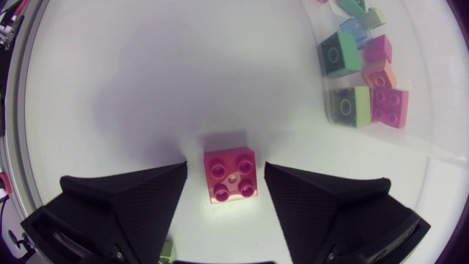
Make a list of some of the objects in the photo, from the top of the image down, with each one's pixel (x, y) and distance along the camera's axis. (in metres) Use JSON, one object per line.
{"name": "red toy block", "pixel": [231, 175], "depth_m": 0.098}
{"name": "teal toy block", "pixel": [167, 255], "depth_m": 0.092}

